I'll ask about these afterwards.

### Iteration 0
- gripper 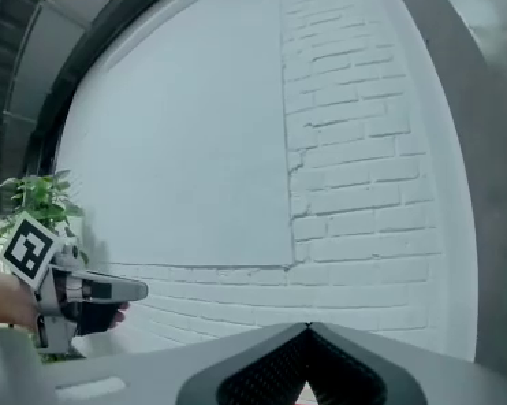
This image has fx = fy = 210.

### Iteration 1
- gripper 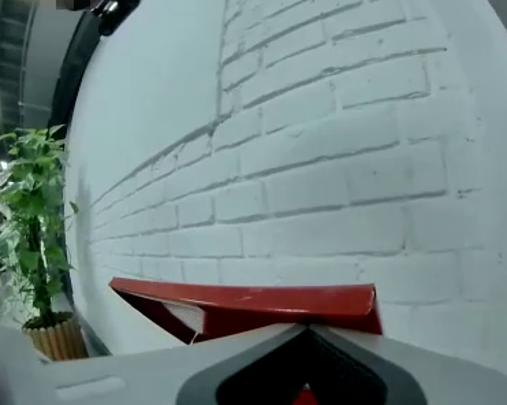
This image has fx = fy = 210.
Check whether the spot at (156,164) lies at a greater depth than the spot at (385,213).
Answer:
Yes.
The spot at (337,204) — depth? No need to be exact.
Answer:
9 in.
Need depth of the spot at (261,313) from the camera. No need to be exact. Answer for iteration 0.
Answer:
22 in.
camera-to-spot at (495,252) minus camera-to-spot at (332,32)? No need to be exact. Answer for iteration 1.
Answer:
-5 in.
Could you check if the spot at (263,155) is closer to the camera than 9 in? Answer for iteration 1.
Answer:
No.
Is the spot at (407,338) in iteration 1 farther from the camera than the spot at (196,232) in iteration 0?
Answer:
No.
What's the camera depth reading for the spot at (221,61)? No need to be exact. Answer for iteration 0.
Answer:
32 in.
